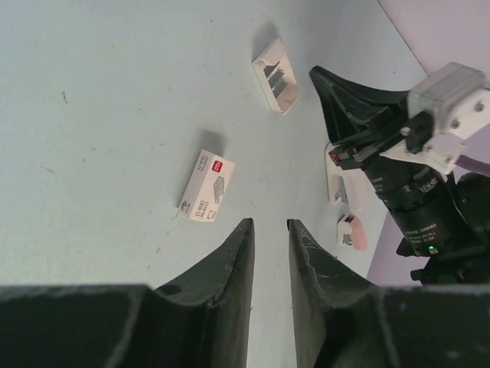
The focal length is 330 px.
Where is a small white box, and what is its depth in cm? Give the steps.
Location: (206, 189)
Edge pixels: (194, 219), (219, 156)
Span in pixels = sqrt((219 - 194)**2 + (219 - 156)**2) = 68 px
Actual span ~ 5.4 cm
Distance = focal length * actual span / span in pixels = 330 * 5.4 / 68 = 26.2 cm
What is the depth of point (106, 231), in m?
0.222
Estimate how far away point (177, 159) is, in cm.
25.1
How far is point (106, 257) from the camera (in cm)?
22.9
